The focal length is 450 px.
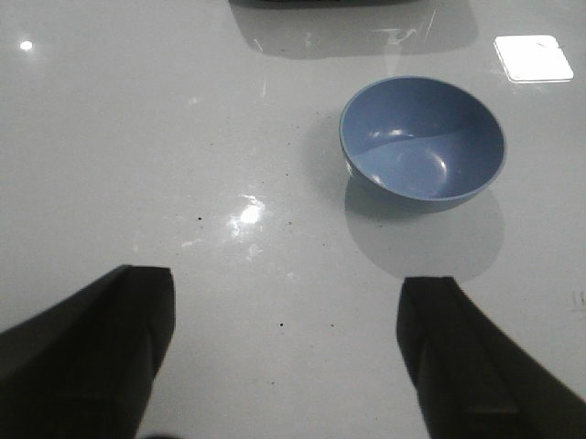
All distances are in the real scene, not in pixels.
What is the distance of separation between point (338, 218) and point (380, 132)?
0.099m

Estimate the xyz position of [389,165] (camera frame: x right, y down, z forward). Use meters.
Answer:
(0.089, -0.032, 0.415)

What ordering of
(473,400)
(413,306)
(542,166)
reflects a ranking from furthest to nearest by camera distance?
(542,166), (413,306), (473,400)

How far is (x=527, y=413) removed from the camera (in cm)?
6.8

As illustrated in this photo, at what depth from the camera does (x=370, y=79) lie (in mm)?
485

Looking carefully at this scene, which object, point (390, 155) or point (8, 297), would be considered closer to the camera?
point (8, 297)

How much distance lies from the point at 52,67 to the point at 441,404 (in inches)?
20.95

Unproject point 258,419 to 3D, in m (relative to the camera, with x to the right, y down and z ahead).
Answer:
(-0.023, 0.147, 0.301)

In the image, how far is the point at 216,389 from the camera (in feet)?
1.019

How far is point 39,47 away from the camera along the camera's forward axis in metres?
0.509

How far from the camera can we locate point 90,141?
0.432 m

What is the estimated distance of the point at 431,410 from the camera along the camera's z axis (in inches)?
3.35

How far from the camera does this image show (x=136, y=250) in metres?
0.368

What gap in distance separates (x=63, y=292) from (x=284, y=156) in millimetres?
215

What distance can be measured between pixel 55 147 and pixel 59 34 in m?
0.175

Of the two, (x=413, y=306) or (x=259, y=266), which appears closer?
(x=413, y=306)

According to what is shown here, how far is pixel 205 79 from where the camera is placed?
0.482 meters

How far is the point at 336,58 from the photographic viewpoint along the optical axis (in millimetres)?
502

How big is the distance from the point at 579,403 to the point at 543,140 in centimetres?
42.9

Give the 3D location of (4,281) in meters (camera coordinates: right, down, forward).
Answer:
(-0.226, 0.064, 0.353)

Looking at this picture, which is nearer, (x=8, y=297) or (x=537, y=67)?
(x=8, y=297)

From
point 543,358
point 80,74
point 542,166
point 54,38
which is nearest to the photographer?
point 543,358

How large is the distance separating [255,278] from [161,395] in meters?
0.104
